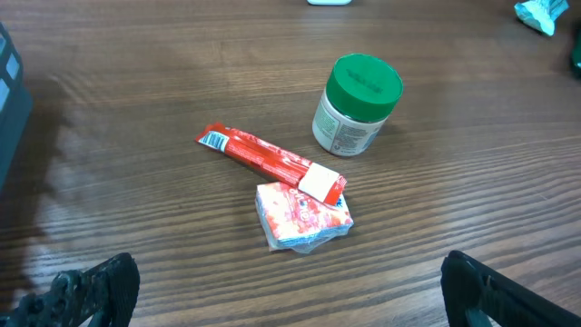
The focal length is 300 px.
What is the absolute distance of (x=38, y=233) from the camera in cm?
22.4

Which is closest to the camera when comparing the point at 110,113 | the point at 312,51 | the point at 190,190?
the point at 190,190

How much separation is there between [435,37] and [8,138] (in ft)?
1.857

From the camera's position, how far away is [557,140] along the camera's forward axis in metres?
0.397

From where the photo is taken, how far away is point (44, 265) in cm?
21.4

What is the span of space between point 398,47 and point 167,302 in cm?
44.6

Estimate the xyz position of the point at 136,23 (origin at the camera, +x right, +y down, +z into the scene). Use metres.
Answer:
(-0.199, -0.181, 0.375)

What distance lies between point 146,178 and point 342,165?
0.624 ft

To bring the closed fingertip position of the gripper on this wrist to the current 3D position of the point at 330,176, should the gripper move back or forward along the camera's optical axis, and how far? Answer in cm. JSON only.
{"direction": "forward", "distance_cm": 15.6}

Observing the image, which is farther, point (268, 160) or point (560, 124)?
point (560, 124)

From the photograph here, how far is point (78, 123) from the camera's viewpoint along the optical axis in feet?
0.924

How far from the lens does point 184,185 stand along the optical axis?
0.267 m

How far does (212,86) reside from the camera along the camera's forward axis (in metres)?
0.338

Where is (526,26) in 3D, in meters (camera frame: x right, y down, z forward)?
(0.458, -0.268, 0.569)

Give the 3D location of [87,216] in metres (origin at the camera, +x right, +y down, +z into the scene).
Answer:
(-0.166, 0.043, 0.237)

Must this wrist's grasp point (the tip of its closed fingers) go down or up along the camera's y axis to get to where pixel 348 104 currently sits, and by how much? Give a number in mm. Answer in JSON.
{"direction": "up", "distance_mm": 85}

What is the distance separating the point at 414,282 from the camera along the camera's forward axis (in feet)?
0.840

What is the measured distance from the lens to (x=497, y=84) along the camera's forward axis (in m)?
0.444

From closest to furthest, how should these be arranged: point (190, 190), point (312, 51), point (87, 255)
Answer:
point (87, 255)
point (190, 190)
point (312, 51)

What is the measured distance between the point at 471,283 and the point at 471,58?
0.504m

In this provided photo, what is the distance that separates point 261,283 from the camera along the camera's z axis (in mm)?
234

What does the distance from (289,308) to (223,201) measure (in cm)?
10.5

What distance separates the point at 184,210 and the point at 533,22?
2.296 ft

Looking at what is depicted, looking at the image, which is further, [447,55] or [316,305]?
[447,55]

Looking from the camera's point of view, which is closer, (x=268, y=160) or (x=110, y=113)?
(x=268, y=160)

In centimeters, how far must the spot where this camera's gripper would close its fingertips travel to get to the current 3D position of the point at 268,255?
15.9

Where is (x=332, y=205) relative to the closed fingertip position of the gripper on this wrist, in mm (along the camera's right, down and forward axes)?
(35, 1, 150)
